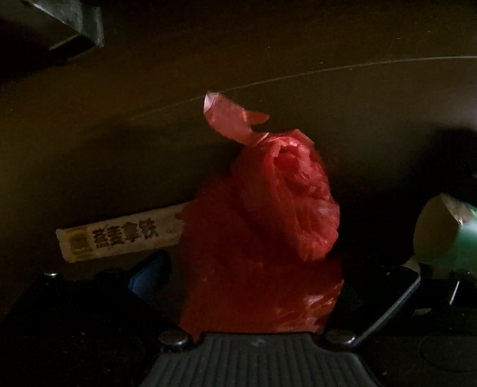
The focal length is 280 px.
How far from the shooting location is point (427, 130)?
155 millimetres

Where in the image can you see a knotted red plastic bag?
(271, 213)

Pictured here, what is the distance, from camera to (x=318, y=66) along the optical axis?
0.151m

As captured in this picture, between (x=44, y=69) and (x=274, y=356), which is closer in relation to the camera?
(x=274, y=356)

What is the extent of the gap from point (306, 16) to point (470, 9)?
14.8 centimetres

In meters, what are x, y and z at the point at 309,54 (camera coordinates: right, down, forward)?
(0.041, -0.082, 0.150)

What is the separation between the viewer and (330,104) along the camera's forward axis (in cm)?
15.5

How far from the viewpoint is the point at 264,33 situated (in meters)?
0.148

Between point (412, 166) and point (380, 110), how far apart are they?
43 mm

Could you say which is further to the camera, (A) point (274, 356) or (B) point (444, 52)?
(B) point (444, 52)

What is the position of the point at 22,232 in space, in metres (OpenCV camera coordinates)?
(-0.174, 0.032, 0.180)

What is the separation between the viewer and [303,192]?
12.6 centimetres

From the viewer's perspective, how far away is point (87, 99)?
15.8cm

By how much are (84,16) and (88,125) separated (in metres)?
0.070

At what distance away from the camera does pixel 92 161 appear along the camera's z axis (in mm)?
166

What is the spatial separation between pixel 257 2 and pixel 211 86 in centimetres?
6.0

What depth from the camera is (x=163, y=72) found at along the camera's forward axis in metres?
0.154
